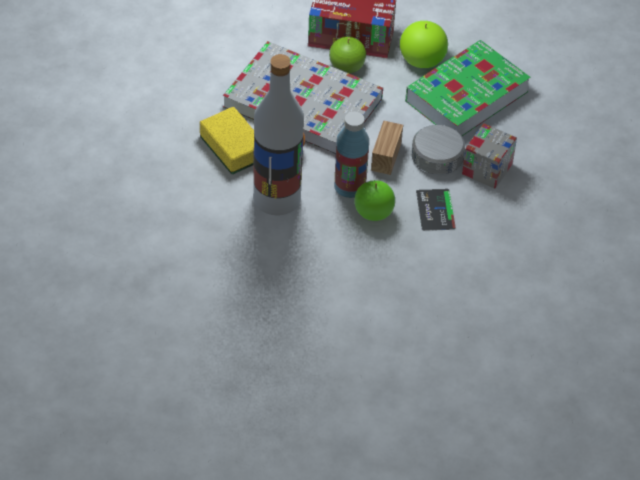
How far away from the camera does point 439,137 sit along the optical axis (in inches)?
128.05

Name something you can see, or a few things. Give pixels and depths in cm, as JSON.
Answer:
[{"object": "block", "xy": [386, 147], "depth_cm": 322.4}, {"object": "book", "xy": [312, 91], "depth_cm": 332.2}]

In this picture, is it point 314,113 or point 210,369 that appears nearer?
point 210,369

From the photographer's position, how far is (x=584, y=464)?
9.477ft

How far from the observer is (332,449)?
2.891 m

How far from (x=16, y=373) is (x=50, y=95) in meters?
0.573

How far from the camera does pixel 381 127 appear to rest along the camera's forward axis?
10.671 feet

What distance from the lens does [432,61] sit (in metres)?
3.366

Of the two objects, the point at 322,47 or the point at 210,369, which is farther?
the point at 322,47

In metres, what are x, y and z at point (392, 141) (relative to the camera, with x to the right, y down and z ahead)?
(0.116, -0.158, 3.233)

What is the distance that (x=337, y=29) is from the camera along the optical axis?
338.7 cm

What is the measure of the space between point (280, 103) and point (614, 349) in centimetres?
62.2

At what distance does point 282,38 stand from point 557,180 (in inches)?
21.49

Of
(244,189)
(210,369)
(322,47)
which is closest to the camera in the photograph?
(210,369)

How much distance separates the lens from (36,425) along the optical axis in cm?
290.1

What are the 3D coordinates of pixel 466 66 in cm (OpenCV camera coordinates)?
(24.4, -28.9, 336.1)

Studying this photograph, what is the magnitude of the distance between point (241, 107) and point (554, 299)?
618mm

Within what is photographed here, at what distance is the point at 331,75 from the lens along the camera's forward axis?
3.348 metres
